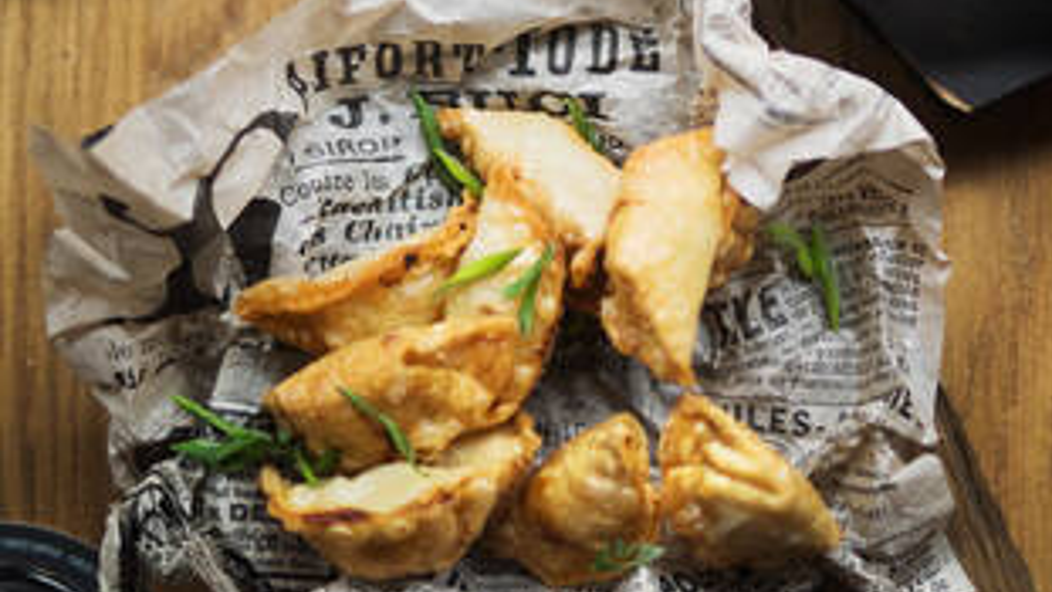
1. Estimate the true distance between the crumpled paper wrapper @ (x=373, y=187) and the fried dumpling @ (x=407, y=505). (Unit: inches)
3.4 in.
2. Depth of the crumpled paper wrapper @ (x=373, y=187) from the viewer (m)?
0.618 m.
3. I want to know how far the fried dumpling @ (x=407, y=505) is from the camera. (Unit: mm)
571 mm.
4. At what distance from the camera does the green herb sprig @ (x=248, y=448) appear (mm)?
596 mm.
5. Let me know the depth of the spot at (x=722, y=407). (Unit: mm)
611 mm.
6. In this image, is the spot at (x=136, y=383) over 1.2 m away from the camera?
Nope.
